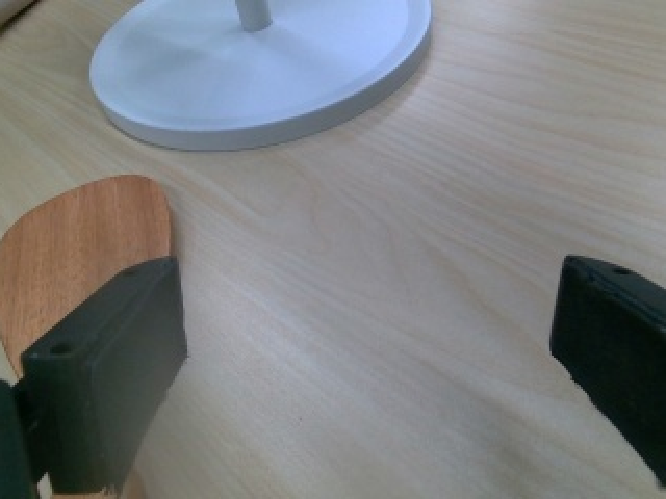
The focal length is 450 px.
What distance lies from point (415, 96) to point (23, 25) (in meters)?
0.320

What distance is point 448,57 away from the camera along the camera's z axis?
0.245m

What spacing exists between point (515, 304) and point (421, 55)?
15.2 centimetres

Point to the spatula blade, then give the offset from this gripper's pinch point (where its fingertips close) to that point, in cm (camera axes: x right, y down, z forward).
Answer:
[80,250], offset (-11.1, -0.6, 7.1)

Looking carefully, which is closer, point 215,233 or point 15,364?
point 15,364

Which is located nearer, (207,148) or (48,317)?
(48,317)

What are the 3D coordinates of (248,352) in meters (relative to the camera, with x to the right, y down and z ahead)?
(-0.029, 0.035, 0.154)

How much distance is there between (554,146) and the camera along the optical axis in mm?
195

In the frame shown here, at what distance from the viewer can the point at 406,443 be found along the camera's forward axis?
0.130m

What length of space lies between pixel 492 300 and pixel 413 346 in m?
0.032

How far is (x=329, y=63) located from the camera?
0.236 meters

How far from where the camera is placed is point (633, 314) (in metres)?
0.075

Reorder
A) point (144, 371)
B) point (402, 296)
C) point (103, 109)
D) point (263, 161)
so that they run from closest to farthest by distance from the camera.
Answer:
point (144, 371)
point (402, 296)
point (263, 161)
point (103, 109)

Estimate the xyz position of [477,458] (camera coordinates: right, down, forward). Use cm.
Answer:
(4.0, 5.8, 12.6)

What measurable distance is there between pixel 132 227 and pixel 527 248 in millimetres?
156

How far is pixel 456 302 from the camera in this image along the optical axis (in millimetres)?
155

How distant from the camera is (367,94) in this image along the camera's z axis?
22.0cm

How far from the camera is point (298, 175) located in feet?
0.668
